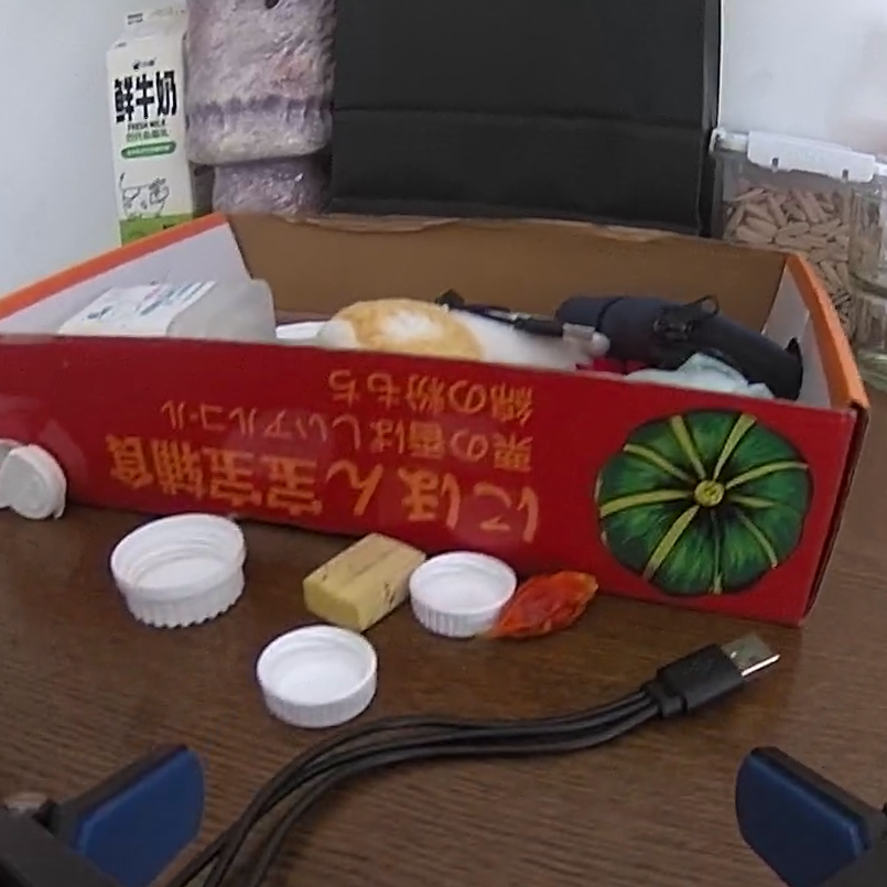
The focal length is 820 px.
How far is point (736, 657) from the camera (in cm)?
20.9
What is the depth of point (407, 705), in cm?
20.9
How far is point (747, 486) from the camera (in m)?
0.214
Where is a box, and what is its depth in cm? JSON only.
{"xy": [680, 496], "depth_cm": 22.1}
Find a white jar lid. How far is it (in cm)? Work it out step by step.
Location: (318, 675)
Edge pixels: (257, 677), (376, 677)
Size in pixels = 376 − 257 = 119 px
Real size ≈ 3.1 cm
Depth = focal length × real size ÷ size in pixels = 820 × 3.1 ÷ 119 = 21.4 cm
